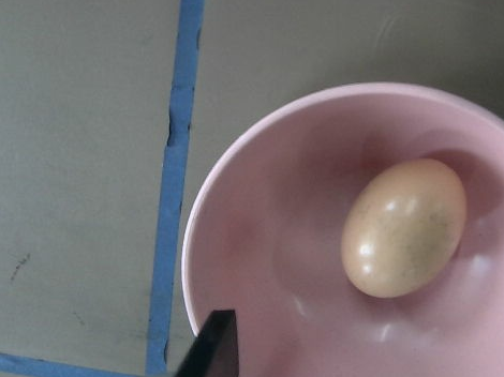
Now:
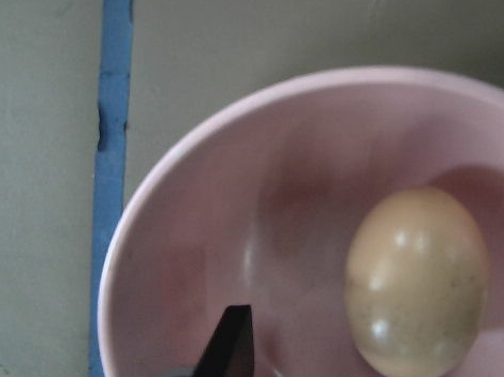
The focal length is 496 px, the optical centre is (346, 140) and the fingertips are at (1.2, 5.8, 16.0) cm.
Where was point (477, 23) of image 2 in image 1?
[457, 52]
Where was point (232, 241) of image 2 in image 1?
[270, 208]
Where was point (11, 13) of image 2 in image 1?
[107, 41]
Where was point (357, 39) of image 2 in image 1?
[367, 62]
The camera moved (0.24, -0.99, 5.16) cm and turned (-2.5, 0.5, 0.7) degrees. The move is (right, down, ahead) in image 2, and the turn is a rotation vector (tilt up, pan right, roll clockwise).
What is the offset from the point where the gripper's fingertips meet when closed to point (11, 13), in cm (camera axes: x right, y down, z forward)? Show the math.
In image 1: (107, 41)
Lens distortion: small
With the camera's turn undone = (107, 41) rotated by (2.5, -0.5, -0.7) degrees = (98, 21)
Parallax in x = 98 − 11 = 87 px
Pixels from centre = 98 − 346 = -248 px
Depth = (focal length × move right − pixels from centre × move ahead) ÷ parallax = (496 × 0.24 − (-248) × 5.16) ÷ 87 = (119.04 − (-1279.68)) ÷ 87 = 1398.72 ÷ 87 = 16.1 cm
Right of the camera = (x − centre x) × depth ÷ focal length = (11 − 346) × 16.1 ÷ 496 = -10.9 cm
Down from the camera = (y − centre y) × depth ÷ focal length = (13 − 140) × 16.1 ÷ 496 = -4.1 cm
Offset = (right, down, depth) − fingertips = (-10.9, -4.1, 16.1) − (1.2, 5.8, 16.0) = (-12.1, -9.9, 0.1) cm
Between the fingers? no
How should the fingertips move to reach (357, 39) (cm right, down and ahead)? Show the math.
In image 1: (367, 62)
Lens distortion: small
With the camera's turn undone = (367, 62) rotated by (2.5, -0.5, -0.7) degrees = (362, 39)
Parallax in x = 362 − 357 = 5 px, too small to triangulate
Depth by eye ≈ 15.5 cm
Right of the camera = (x − centre x) × depth ÷ focal length = (357 − 346) × 15.5 ÷ 496 = 0.3 cm
Down from the camera = (y − centre y) × depth ÷ focal length = (39 − 140) × 15.5 ÷ 496 = -3.2 cm
Offset = (right, down, depth) − fingertips = (0.3, -3.2, 15.5) − (1.2, 5.8, 16.0) = (-0.9, -9.0, -0.5) cm
Between the fingers? no
